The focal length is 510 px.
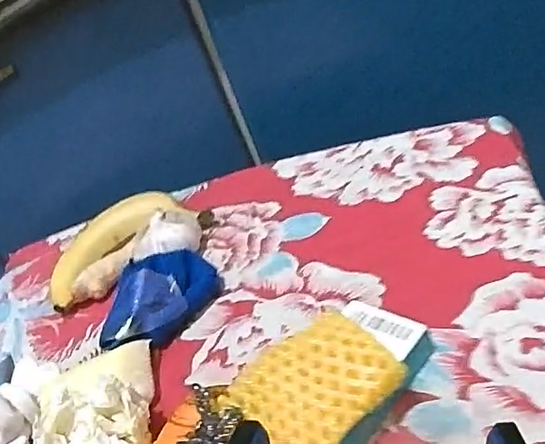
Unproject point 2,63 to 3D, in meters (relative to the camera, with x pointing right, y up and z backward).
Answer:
(-0.318, 0.189, -0.516)

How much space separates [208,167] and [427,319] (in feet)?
1.308

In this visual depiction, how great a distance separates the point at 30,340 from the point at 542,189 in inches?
26.03

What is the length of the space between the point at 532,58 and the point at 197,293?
486 millimetres

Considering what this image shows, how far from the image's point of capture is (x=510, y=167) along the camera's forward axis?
0.352m

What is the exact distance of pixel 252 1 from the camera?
20.12 inches

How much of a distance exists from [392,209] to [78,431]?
0.831 ft

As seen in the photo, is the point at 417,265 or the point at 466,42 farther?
the point at 466,42

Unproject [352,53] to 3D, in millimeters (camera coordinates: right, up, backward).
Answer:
(82, 189, -547)

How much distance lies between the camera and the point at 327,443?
196 mm

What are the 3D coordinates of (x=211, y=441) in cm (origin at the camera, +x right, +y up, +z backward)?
(-2.9, -9.2, -20.5)

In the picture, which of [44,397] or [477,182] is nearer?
[44,397]

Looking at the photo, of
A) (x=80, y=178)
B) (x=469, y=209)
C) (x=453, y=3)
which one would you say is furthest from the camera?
(x=80, y=178)

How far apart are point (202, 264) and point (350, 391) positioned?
0.575 ft

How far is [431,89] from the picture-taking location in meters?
0.573

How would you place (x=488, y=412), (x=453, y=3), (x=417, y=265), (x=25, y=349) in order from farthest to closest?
(x=453, y=3)
(x=25, y=349)
(x=417, y=265)
(x=488, y=412)

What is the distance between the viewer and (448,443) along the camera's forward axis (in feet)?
0.668

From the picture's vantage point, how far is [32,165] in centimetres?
58.7

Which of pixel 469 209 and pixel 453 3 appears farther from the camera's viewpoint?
pixel 453 3

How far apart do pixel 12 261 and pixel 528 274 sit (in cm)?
56.4

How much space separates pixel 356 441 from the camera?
0.695 ft

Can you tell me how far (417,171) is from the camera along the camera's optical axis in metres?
0.389

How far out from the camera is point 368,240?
341 mm
